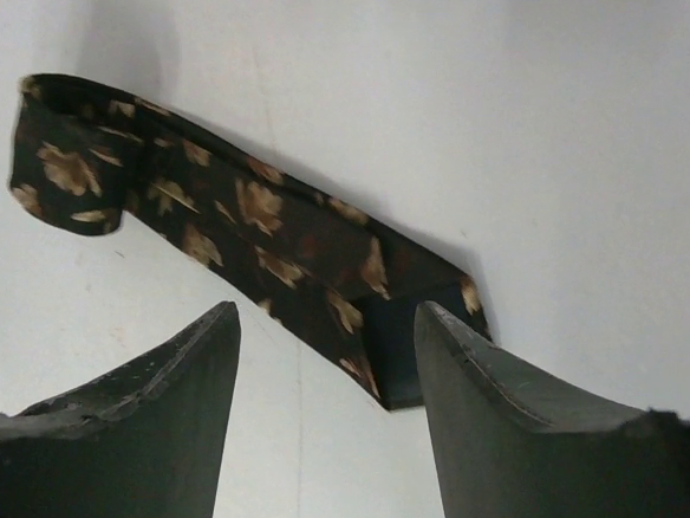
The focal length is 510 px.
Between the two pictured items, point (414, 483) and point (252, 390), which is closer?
point (414, 483)

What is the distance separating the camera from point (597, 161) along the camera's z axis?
0.21 m

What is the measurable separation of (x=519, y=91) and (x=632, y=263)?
8.5 centimetres

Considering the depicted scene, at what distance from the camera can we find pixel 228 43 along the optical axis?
0.26 metres

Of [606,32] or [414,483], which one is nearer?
[606,32]

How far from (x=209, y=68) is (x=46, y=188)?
0.10 metres

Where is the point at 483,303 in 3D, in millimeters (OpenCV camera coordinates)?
(64, 20, 237)

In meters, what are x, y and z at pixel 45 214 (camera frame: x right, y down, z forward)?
(-0.151, -0.022, 0.249)

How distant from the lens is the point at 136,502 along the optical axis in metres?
0.07

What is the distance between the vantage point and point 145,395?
8.1cm

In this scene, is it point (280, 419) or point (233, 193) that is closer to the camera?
point (233, 193)

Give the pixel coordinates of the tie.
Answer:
[236,219]

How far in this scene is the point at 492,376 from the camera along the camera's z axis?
0.292ft

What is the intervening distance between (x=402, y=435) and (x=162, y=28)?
25.4 centimetres

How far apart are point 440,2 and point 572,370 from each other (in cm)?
17.2

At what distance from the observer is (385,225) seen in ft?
0.80

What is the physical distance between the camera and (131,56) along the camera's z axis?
0.28 metres

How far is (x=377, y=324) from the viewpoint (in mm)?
247
